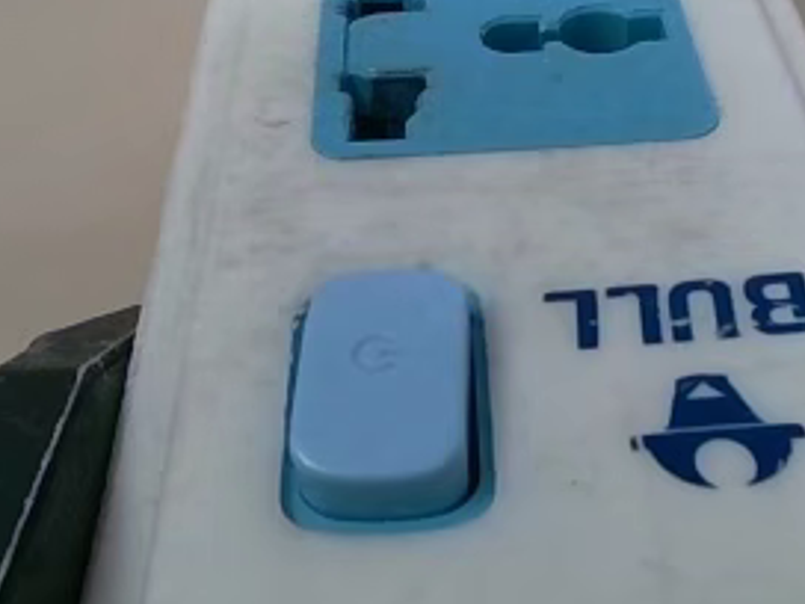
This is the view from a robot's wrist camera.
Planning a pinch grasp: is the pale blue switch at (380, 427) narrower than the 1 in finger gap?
Yes
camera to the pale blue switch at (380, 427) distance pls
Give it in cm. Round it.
7
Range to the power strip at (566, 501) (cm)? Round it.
7
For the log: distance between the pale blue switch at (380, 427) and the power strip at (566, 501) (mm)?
11
